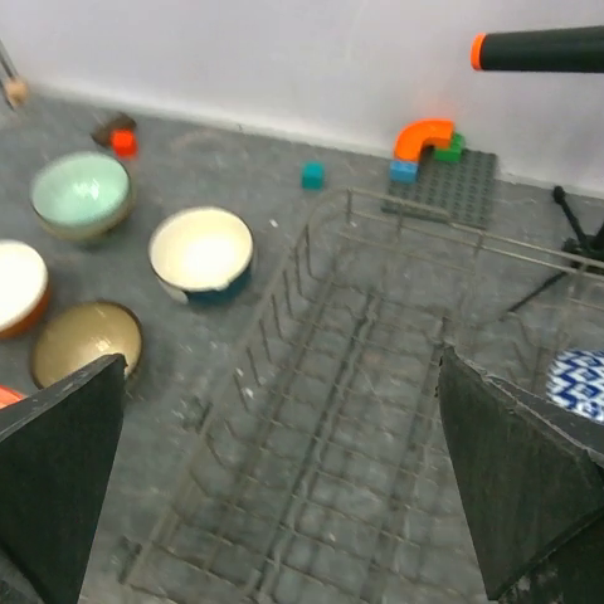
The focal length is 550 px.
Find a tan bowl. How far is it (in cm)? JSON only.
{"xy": [95, 330], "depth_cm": 56.2}
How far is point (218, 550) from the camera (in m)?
0.474
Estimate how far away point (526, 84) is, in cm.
61.4
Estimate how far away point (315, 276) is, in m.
0.626
